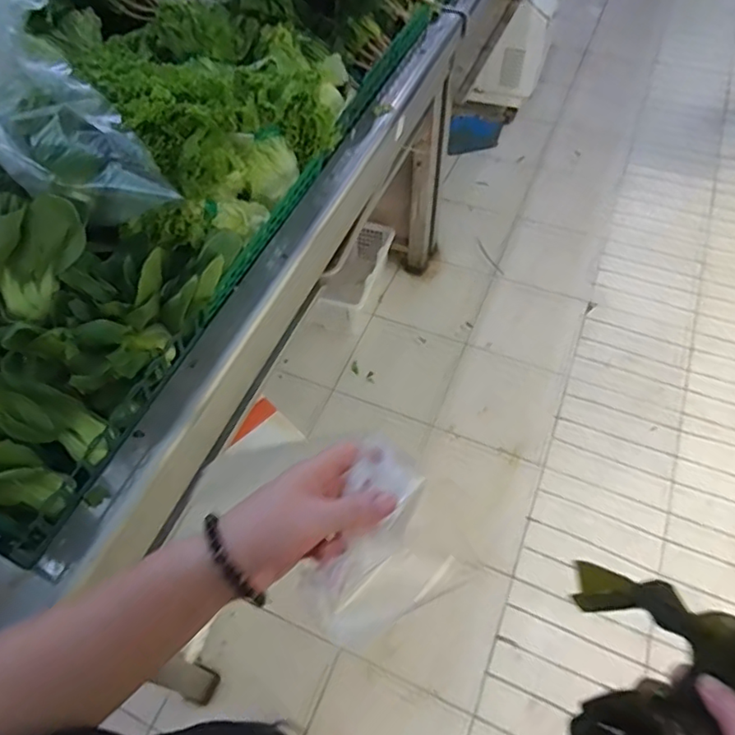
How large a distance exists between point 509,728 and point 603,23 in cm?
234.1

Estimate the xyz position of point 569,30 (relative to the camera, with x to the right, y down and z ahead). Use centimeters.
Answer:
(75.7, -127.8, 221.1)

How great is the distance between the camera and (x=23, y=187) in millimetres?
649

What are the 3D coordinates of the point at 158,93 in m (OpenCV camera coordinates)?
(-0.255, -0.334, 0.682)

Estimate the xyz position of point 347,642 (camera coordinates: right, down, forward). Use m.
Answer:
(-0.045, 0.561, 1.220)

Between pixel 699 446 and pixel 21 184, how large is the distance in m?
1.514

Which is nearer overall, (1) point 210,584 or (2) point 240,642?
(1) point 210,584

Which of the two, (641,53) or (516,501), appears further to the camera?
(641,53)

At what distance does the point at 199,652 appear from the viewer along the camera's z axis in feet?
3.823

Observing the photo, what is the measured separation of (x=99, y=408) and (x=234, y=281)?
0.250 meters

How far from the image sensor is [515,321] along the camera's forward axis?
1696mm

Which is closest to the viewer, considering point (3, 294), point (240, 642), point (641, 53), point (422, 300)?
point (3, 294)

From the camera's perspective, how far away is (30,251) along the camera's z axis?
607 millimetres

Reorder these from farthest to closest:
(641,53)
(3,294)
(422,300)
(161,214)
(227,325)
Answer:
(641,53) > (422,300) > (227,325) > (161,214) > (3,294)

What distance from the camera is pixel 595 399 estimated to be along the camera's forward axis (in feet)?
5.118

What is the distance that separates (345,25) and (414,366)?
892 millimetres

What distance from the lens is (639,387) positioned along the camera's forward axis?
5.153ft

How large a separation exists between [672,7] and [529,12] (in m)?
0.877

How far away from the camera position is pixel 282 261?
2.769ft

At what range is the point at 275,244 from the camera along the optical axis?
2.857ft

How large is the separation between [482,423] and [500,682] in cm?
58.7

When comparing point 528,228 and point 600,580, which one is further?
point 528,228

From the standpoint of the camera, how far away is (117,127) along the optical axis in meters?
0.672
